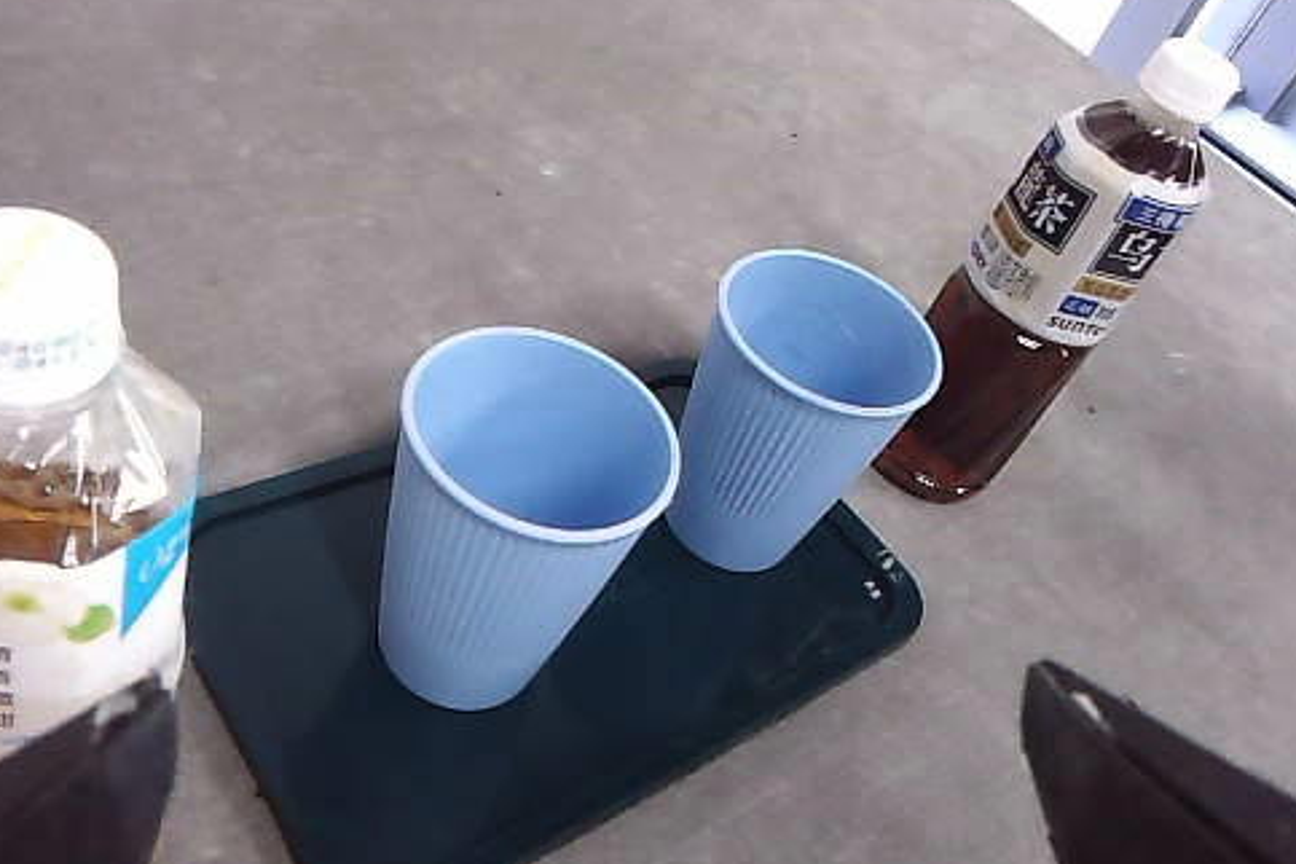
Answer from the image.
Teleop here, how wide is the oolong bottle @ x=1055, y=277 so I can set the jaws?
Answer: 2.5 inches
what is distance of the oolong bottle @ x=1055, y=277 to the camera
Answer: 18.4 inches
Roughly how long would you say the oolong bottle @ x=1055, y=277 is?
Answer: 8.5 inches
distance from the jasmine bottle @ x=6, y=505 to the oolong bottle @ x=1055, y=277?
Answer: 15.1 inches
How much distance separates the camera from the jasmine bottle @ x=6, y=505?
Answer: 8.1 inches
